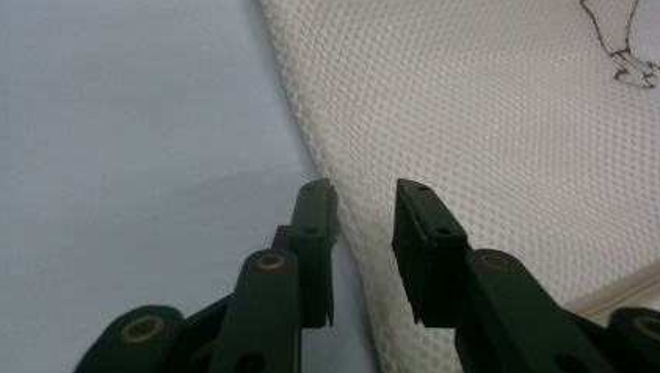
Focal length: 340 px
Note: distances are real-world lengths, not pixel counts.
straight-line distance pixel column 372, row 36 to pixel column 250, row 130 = 7 centimetres
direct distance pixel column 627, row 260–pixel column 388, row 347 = 14 centimetres
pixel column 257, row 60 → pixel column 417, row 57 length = 7 centimetres
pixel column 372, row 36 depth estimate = 15 centimetres
